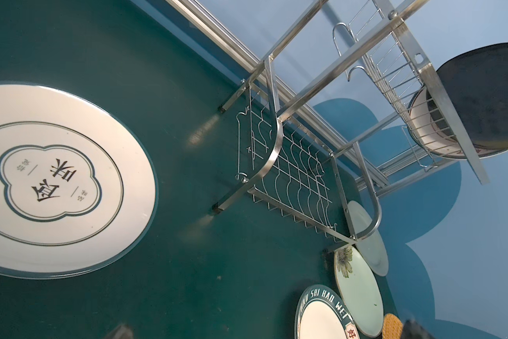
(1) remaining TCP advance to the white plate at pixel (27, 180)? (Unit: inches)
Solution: About 6.3 inches
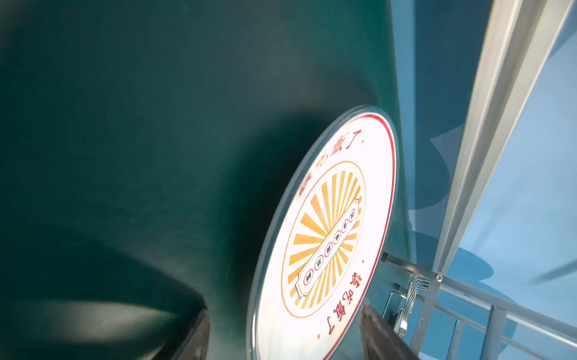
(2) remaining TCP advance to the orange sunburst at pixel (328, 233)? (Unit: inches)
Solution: About 2.7 inches
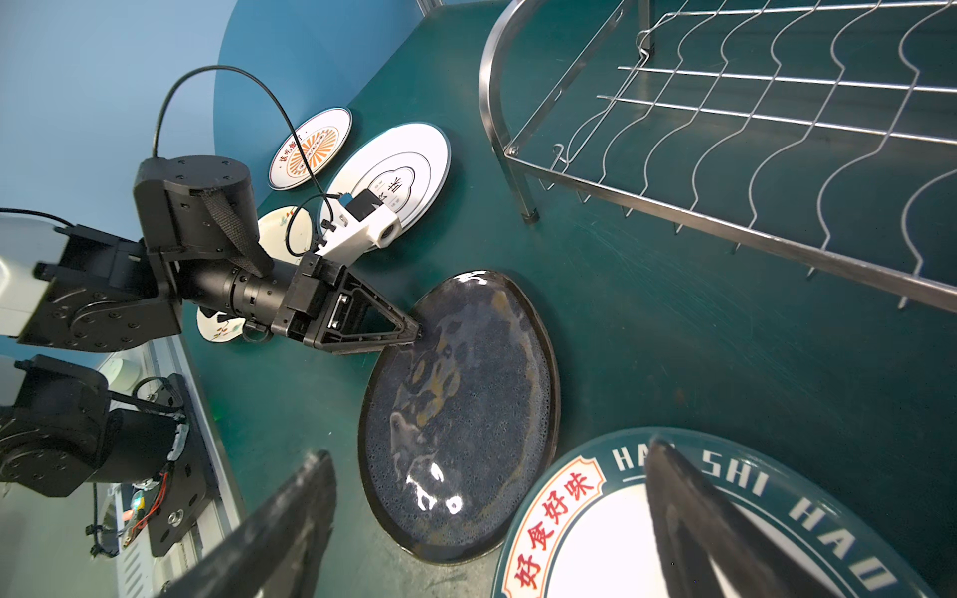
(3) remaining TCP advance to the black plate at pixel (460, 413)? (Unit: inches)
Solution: About 5.3 inches
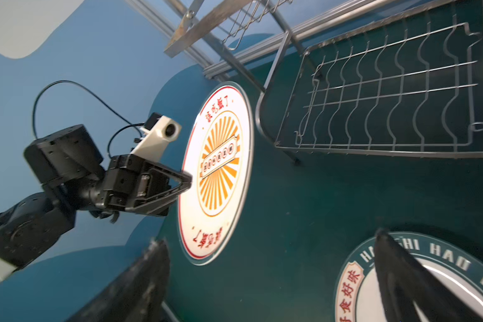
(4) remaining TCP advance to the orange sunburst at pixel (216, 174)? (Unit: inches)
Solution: About 5.2 inches
